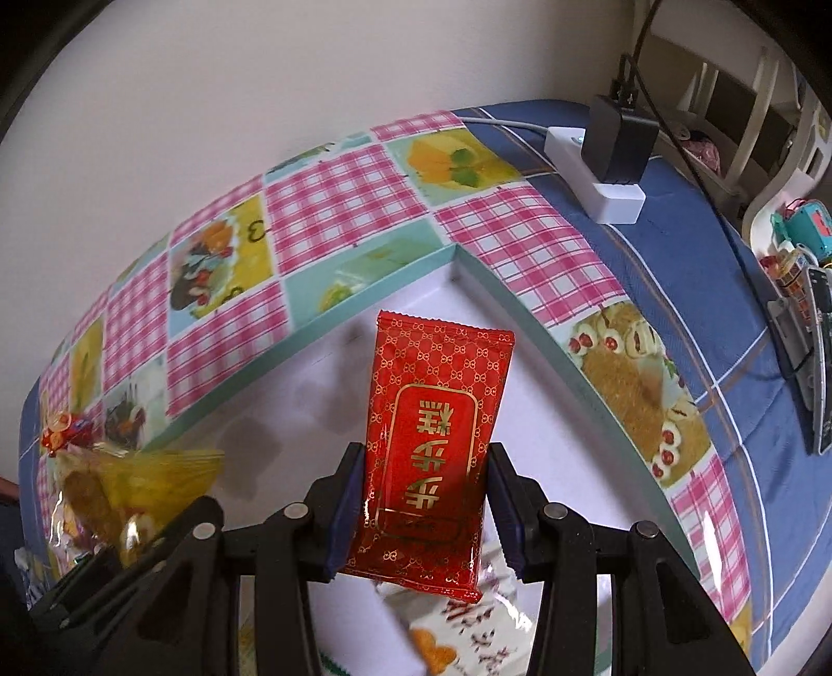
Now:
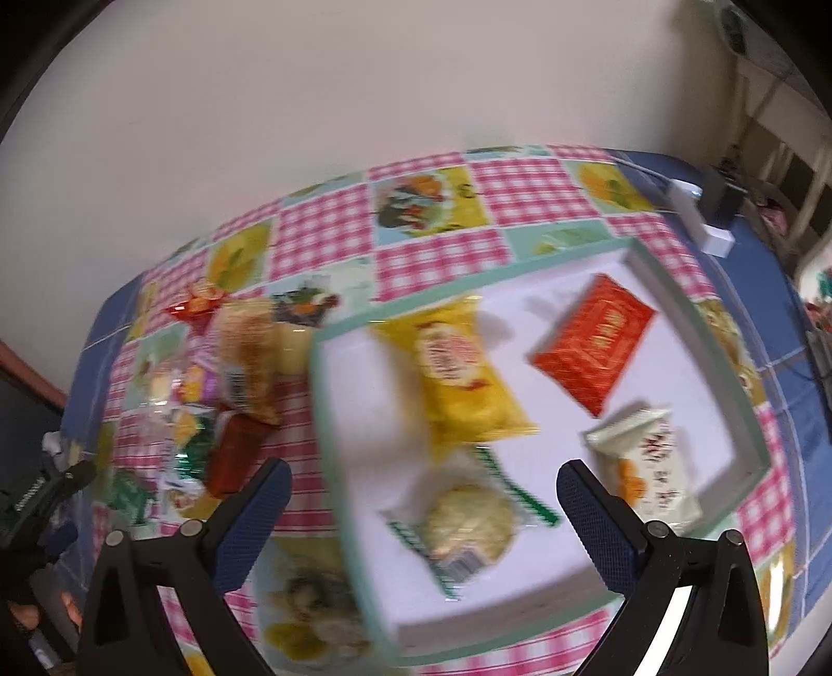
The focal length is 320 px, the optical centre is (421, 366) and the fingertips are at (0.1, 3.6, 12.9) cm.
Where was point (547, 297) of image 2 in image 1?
[328, 378]
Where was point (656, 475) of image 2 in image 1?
[472, 639]
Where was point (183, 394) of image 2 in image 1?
[68, 531]
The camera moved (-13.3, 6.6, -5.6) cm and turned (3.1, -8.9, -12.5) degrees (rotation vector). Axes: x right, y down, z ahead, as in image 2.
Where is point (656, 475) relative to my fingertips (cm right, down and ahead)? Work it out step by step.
Match in image 1: (472, 639)
Lens distortion: too large to triangulate
Depth by eye ≈ 14.9 cm
Right of the camera ≈ 14.5 cm
Down from the camera ≈ 6.7 cm
From the fingertips = (right, down, depth) - fingertips = (14.5, 6.7, 14.9) - (0.1, 3.6, 12.9) = (14.4, 3.1, 2.0) cm
Between the fingers? no
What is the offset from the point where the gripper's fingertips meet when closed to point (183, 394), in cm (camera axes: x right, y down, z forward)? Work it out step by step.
Match in image 1: (68, 531)
Lens distortion: too large to triangulate
Depth by eye ≈ 22.1 cm
Right of the camera ≈ -20.7 cm
Down from the camera ≈ 2.5 cm
From the fingertips = (right, down, depth) - fingertips = (-20.7, 2.5, 22.1) - (0.1, 3.6, 12.9) = (-20.8, -1.1, 9.2) cm
Between the fingers? no
